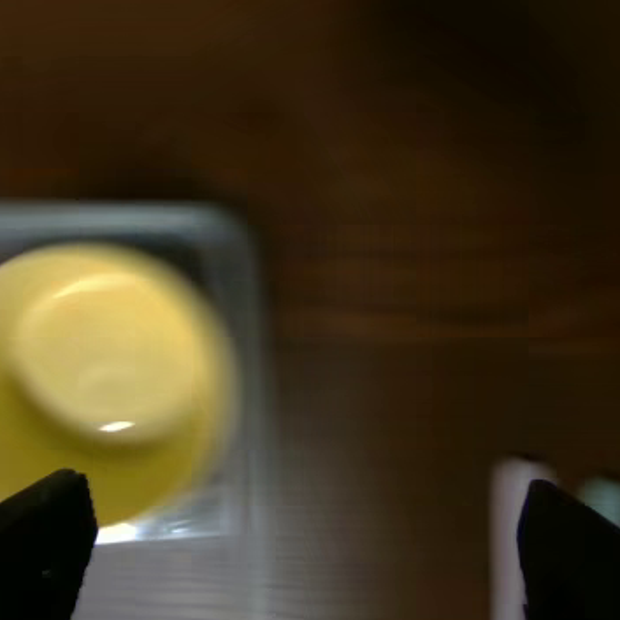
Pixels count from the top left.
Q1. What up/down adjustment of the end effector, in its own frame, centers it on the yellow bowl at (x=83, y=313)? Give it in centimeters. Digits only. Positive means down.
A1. 3.9

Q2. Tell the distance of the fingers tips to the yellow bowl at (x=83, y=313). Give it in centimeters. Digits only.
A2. 20.2

